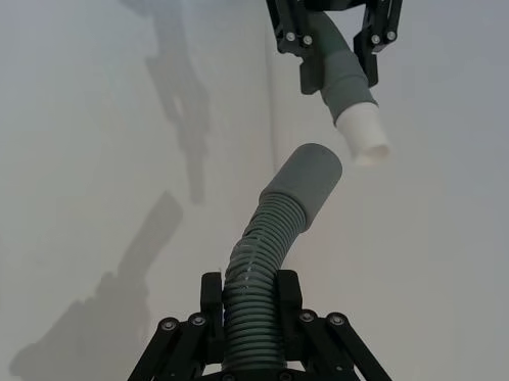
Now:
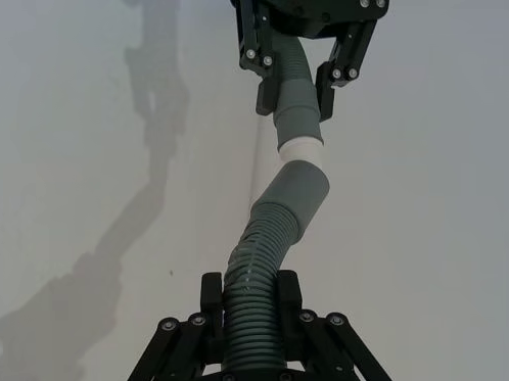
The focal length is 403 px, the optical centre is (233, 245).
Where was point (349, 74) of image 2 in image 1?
[387, 36]
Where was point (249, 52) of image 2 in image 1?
[289, 35]
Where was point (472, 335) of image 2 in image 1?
out of view
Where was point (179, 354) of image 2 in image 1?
on the gripper
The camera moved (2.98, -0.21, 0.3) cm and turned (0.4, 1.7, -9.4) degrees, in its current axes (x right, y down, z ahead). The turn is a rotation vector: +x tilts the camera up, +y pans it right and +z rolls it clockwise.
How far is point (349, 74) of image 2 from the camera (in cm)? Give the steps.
In image 1: (387, 36)
Lens distortion: small
Corrected for the turn = (387, 36) rotated by (-0.4, -1.7, 9.4) degrees = (404, 69)
Shift in x = 404 - 349 = 55 px
Pixels from centre = 404 - 233 = 171 px
Depth = (focal length * move right - pixels from centre * move ahead) / shift = (403 * 2.98 - 171 * 0.3) / 55 = (1200.94 - 51.3) / 55 = 1149.64 / 55 = 20.9 cm
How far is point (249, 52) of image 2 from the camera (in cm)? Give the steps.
In image 1: (289, 35)
Lens distortion: small
Corrected for the turn = (289, 35) rotated by (-0.4, -1.7, 9.4) degrees = (310, 50)
Shift in x = 310 - 249 = 61 px
Pixels from centre = 310 - 233 = 77 px
Depth = (focal length * move right - pixels from centre * move ahead) / shift = (403 * 2.98 - 77 * 0.3) / 61 = (1200.94 - 23.1) / 61 = 1177.84 / 61 = 19.3 cm
